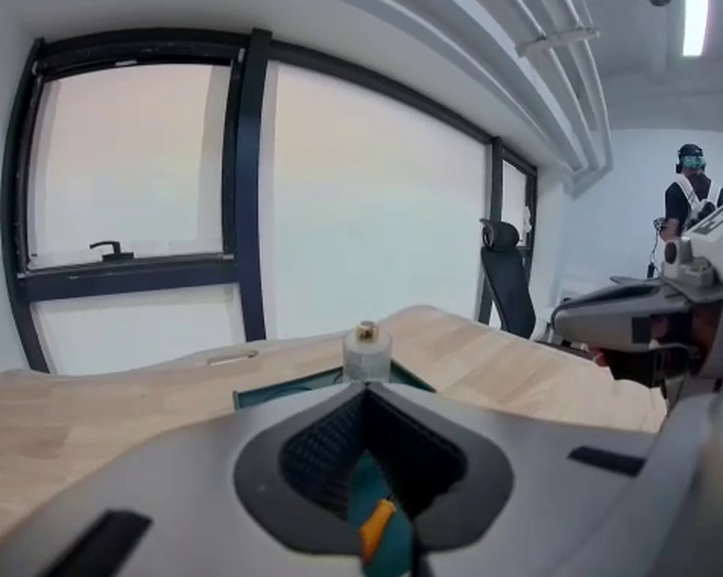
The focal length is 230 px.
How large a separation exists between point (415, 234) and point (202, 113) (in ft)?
3.62

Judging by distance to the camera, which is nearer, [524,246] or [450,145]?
[450,145]

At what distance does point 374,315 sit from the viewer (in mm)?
1181

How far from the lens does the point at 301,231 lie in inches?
34.71

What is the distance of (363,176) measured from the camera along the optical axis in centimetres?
96.8

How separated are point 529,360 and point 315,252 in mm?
816

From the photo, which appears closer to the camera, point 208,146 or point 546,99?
point 208,146

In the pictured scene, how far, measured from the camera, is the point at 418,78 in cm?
82.8

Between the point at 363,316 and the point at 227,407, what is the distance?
85.5cm

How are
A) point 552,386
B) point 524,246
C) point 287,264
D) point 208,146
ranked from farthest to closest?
point 524,246 → point 287,264 → point 208,146 → point 552,386

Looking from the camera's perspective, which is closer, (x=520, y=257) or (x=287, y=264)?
(x=287, y=264)

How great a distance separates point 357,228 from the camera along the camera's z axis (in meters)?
1.01

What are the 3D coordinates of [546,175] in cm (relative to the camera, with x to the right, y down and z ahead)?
(195.4, -116.5, 187.3)

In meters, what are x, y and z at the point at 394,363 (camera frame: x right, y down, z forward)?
(0.051, 0.118, 0.350)

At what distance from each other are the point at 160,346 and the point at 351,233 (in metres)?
0.88

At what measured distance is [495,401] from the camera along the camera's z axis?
0.35 meters

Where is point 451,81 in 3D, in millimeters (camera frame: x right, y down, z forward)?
(437, -986, 814)

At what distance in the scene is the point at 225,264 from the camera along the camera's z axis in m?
0.70

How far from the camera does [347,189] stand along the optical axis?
940 millimetres

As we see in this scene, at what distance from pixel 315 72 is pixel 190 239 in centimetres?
83.9

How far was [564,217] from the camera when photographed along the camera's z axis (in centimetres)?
193.6

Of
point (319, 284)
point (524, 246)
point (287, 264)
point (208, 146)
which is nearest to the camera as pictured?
point (208, 146)

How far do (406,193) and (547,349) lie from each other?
940 millimetres
